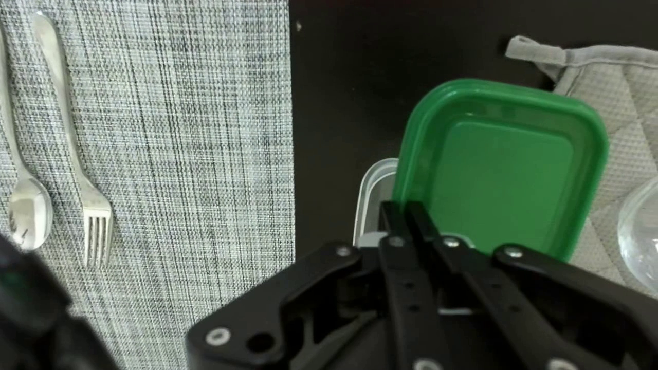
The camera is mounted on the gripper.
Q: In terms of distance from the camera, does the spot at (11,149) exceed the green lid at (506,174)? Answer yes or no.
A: yes
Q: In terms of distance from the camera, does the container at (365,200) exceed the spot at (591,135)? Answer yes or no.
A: yes
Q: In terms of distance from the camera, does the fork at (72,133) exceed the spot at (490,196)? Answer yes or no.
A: yes
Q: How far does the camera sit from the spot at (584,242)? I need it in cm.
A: approximately 28.6 cm
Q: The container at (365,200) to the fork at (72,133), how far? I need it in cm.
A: approximately 20.7 cm
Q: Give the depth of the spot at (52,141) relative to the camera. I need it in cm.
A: approximately 26.9 cm
